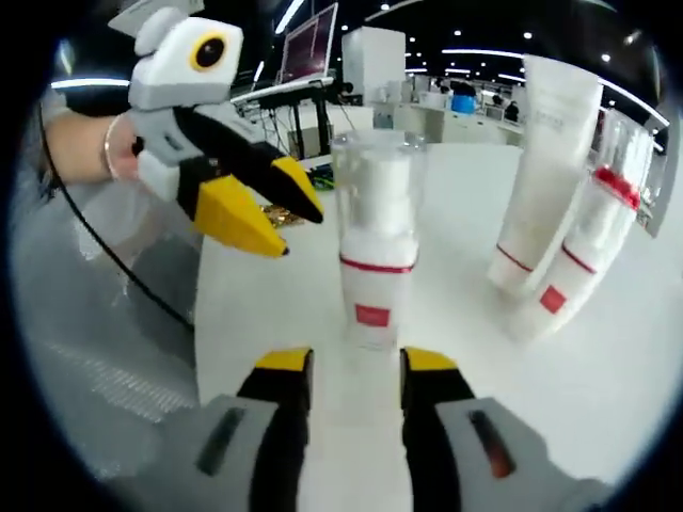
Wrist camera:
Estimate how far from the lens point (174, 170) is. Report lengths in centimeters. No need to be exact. 8
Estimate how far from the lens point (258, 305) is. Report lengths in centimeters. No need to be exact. 17
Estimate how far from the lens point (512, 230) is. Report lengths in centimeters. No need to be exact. 14
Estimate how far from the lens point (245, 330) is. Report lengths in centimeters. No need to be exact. 15
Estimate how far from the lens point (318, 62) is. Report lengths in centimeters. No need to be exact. 43
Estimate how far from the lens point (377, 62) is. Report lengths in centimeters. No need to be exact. 302
